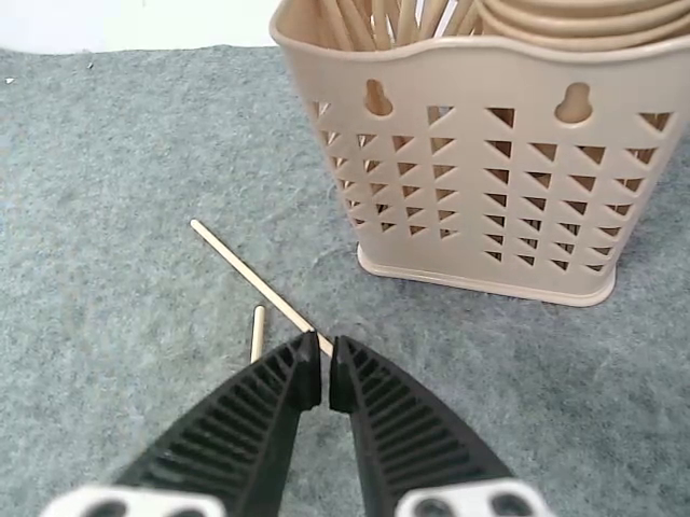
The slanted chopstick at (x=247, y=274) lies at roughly 12.6 inches from the camera.
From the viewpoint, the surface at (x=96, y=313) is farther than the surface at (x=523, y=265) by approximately 3.2 inches.
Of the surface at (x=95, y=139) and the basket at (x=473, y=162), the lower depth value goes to the basket at (x=473, y=162).
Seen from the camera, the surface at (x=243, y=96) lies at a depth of 17.0 inches.
